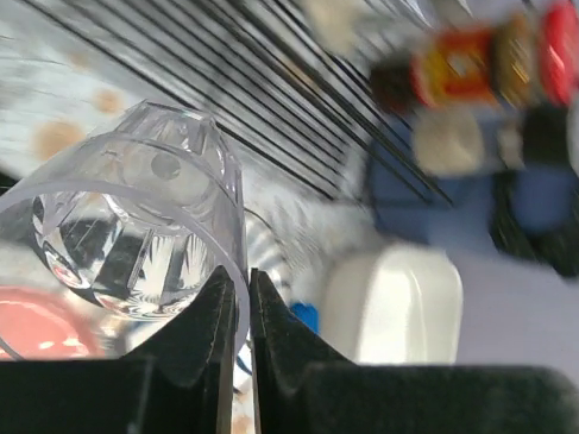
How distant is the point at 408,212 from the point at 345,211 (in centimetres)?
8.0

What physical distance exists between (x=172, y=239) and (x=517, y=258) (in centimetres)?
46.2

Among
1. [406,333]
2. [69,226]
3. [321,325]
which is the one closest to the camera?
[69,226]

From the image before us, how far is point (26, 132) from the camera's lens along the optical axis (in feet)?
1.055

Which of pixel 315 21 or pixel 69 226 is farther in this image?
pixel 315 21

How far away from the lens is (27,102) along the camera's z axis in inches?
12.63

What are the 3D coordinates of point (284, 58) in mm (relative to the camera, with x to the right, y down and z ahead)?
(-6, -175, 518)

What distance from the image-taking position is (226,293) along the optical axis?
11.7 cm

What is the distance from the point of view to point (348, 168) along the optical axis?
0.626m

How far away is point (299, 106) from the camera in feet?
1.772

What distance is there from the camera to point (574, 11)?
0.319m

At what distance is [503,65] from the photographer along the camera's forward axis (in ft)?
1.052

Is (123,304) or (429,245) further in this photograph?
(429,245)

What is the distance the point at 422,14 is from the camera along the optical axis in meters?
0.331

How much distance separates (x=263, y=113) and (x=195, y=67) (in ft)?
0.318

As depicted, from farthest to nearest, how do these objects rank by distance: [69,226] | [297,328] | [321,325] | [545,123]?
[321,325]
[545,123]
[69,226]
[297,328]

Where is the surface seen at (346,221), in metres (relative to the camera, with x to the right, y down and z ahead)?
(0.075, 0.006, 0.634)

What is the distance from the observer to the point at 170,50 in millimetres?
406

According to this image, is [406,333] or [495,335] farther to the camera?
[495,335]

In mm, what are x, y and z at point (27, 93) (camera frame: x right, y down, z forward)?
(-189, -89, 320)

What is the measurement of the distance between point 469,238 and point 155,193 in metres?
0.513

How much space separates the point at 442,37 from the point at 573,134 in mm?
129

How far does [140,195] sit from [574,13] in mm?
325
